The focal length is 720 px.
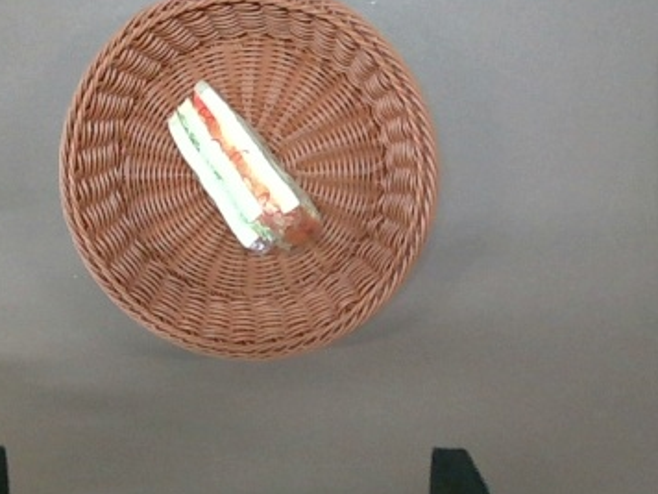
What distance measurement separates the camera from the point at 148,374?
63.8 centimetres

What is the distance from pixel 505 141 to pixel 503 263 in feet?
0.34

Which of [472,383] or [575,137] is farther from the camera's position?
[472,383]

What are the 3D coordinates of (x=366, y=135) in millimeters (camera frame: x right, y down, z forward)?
(30, -90, 585)

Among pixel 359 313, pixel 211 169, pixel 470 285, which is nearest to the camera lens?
pixel 211 169

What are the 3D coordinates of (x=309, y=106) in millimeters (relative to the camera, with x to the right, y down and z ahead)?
(-16, -114, 578)

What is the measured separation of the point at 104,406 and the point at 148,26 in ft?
1.11

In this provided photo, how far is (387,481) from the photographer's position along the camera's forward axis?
0.67m

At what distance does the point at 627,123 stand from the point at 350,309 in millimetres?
277

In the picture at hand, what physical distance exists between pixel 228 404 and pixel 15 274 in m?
0.22

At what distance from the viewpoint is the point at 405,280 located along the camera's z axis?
2.056 ft

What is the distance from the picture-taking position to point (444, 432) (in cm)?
65.8

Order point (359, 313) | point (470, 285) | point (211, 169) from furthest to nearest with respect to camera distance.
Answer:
point (470, 285), point (359, 313), point (211, 169)

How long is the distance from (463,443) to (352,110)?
31.5cm

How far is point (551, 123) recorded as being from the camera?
60.3 cm

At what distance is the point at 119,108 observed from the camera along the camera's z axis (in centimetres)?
56.4

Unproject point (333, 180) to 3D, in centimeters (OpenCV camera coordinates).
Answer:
(0.3, -5.5, 59.3)

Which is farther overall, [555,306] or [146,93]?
[555,306]

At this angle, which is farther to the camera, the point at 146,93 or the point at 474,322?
the point at 474,322

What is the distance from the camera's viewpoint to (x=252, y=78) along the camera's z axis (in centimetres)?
57.3

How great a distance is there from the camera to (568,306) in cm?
63.7

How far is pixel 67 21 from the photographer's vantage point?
0.57m

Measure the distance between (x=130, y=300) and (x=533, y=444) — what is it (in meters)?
0.38
